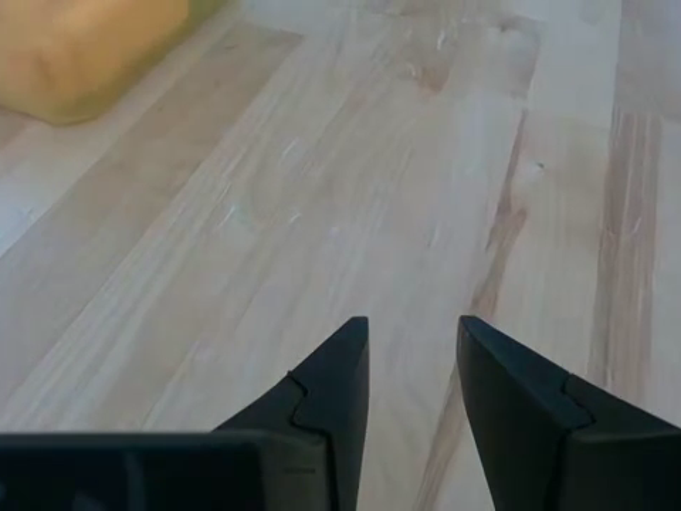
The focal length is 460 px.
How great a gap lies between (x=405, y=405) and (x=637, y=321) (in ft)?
0.333

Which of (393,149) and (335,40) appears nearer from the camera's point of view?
(393,149)

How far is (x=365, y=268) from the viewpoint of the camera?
0.193 m

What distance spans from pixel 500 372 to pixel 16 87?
267 mm

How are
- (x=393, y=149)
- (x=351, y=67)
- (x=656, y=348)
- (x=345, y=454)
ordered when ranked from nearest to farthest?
(x=345, y=454) < (x=656, y=348) < (x=393, y=149) < (x=351, y=67)

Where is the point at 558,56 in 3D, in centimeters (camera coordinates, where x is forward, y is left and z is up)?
(28.2, -13.8, 12.7)

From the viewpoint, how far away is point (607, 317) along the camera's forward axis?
0.177m

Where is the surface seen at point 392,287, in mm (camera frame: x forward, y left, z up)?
(187, -21, -13)

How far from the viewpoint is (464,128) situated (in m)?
0.243

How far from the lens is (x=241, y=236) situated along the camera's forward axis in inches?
8.03

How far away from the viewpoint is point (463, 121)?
0.246 metres

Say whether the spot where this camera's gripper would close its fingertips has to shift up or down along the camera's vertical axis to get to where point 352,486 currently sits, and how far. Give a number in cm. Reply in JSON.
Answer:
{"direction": "down", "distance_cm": 1.9}

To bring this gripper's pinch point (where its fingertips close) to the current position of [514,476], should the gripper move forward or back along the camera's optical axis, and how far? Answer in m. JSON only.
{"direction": "back", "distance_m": 0.035}

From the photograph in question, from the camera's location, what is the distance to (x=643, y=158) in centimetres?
22.9

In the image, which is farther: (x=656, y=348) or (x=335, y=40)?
(x=335, y=40)

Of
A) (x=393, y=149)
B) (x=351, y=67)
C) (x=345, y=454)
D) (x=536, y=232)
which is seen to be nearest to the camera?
(x=345, y=454)

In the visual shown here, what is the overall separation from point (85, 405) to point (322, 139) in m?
0.156

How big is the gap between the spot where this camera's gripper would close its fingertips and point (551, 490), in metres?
0.050

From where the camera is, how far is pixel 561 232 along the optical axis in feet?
0.663

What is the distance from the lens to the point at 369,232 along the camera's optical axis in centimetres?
20.4

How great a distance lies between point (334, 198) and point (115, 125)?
124mm

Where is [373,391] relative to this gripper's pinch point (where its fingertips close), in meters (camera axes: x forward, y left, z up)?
(0.055, 0.006, -0.028)

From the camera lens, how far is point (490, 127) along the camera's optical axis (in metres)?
0.244

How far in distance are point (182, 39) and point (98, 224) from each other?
0.146 m

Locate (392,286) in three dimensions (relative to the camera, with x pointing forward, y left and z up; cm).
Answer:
(18.8, -2.2, -1.3)

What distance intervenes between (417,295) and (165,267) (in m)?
0.105

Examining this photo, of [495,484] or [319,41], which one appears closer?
[495,484]
